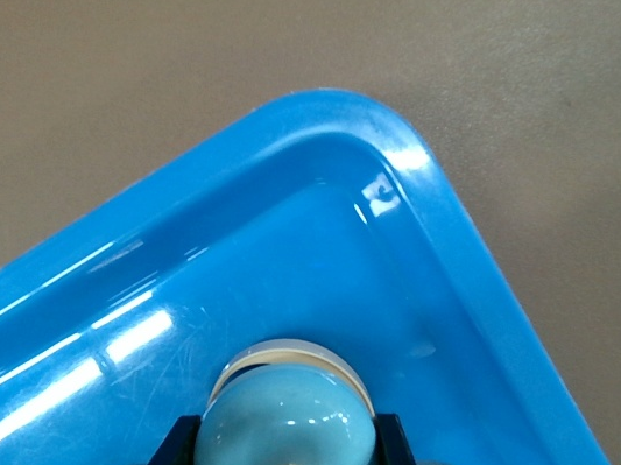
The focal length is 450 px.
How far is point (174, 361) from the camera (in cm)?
16.6
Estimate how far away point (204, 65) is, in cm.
16.4
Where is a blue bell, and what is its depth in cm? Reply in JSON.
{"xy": [281, 436], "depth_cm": 12.5}
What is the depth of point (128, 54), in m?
0.17
